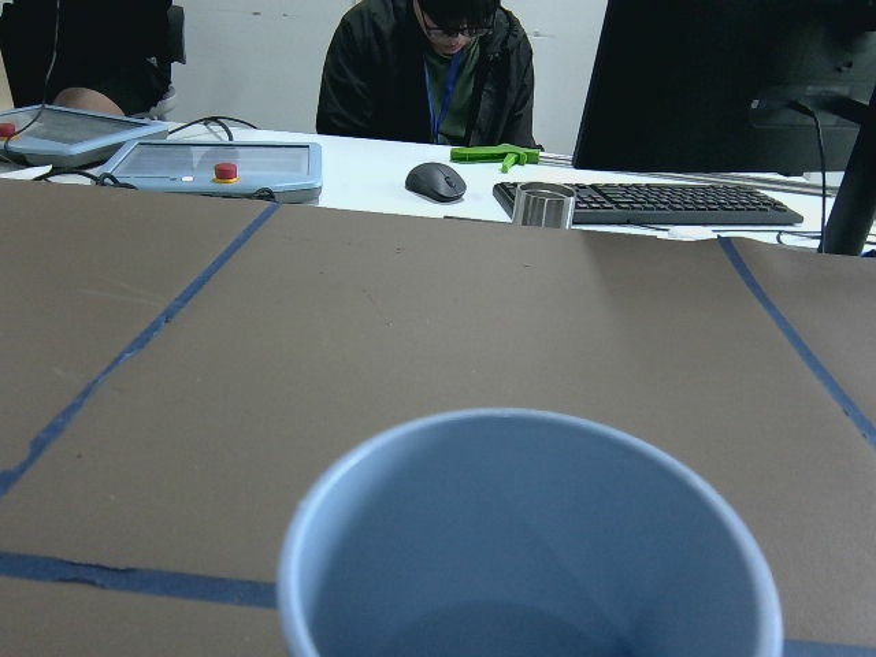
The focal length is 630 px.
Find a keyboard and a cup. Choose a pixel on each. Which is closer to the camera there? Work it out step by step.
Keyboard: at (643, 204), depth ~ 92.0 cm
Cup: at (542, 204), depth ~ 58.9 cm
Depths: 58.9 < 92.0
Closer to the camera: cup
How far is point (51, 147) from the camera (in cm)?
91.4
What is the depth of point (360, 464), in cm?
16.6
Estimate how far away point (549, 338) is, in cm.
40.0
